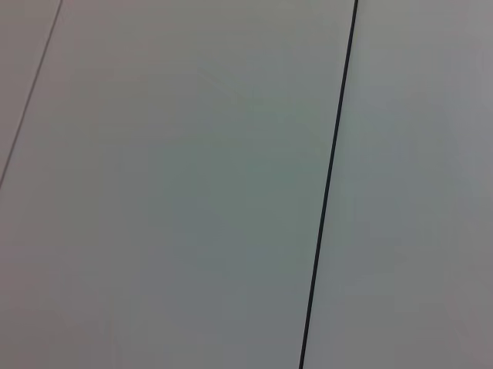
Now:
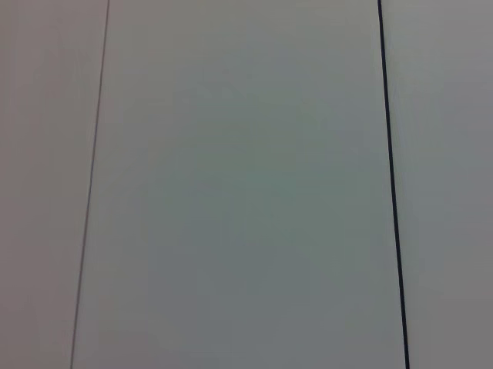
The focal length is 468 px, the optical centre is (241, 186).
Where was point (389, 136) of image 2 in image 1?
[335, 138]
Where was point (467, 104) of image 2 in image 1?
[415, 123]
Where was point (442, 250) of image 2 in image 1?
[358, 259]
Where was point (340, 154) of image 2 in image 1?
[284, 145]
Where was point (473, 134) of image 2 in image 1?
[413, 153]
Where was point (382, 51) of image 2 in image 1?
[347, 53]
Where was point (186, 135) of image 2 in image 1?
[134, 91]
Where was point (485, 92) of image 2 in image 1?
[434, 116]
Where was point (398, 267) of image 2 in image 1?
[314, 266]
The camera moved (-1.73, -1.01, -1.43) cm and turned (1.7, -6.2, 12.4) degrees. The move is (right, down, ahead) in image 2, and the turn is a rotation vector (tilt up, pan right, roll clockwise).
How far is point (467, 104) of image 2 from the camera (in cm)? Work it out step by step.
Match in image 1: (415, 123)
Lens distortion: small
Without the rotation = (415, 123) rotated by (-1.7, 6.2, -12.4) degrees = (457, 92)
Parallax in y = 92 − 104 = -12 px
Pixels from centre = 92 − 186 = -94 px
Depth = (focal length × move down − pixels from centre × move ahead) ÷ parallax = (468 × (-1.01) − (-94) × (-1.43)) ÷ (-12) = (-472.68 − 134.42) ÷ (-12) = -607.1 ÷ (-12) = 50.6 cm
